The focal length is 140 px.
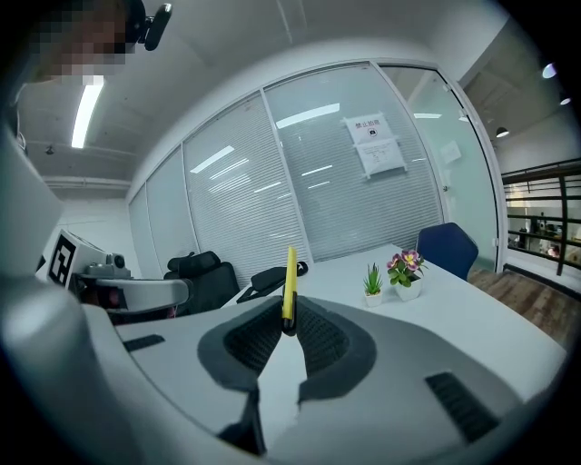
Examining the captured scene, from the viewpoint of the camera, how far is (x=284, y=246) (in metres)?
1.01

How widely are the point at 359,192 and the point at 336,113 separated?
2.118ft

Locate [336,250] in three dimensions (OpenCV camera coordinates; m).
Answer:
(0.324, 0.137, 0.931)

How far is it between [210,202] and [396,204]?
1.51 m

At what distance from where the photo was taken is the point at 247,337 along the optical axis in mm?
62

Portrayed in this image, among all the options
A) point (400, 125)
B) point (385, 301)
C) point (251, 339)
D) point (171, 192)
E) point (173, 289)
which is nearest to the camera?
point (251, 339)

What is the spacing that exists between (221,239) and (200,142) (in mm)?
1059

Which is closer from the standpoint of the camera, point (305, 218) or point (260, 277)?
point (260, 277)

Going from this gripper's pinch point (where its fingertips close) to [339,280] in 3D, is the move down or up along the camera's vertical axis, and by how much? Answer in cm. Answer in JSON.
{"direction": "down", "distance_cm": 17.8}

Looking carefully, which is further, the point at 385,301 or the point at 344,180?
the point at 344,180

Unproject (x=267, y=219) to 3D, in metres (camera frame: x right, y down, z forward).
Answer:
(-0.173, -0.087, 1.025)

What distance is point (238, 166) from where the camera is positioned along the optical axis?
104.4 cm

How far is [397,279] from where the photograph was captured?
0.31m

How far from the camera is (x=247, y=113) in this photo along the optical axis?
38.55 inches

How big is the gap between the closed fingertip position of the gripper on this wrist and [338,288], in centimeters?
51.1

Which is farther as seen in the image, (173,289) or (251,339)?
(173,289)

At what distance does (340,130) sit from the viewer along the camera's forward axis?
2.723 ft

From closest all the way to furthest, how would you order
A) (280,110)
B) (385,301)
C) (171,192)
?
(385,301)
(280,110)
(171,192)

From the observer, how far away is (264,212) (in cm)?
102.4

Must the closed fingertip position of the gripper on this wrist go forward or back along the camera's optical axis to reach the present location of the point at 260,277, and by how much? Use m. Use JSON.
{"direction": "forward", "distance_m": 0.683}

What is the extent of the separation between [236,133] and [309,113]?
643 mm

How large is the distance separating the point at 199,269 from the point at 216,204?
0.58 meters

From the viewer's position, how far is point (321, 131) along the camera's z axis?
86.7 cm

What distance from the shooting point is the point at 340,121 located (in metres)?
0.82

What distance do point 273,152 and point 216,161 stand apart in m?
0.57

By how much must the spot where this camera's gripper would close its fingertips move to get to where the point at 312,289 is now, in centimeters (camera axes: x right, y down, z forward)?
(11.0, 21.6, 49.0)

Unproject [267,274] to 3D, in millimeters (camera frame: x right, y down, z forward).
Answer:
(-141, 271, 816)
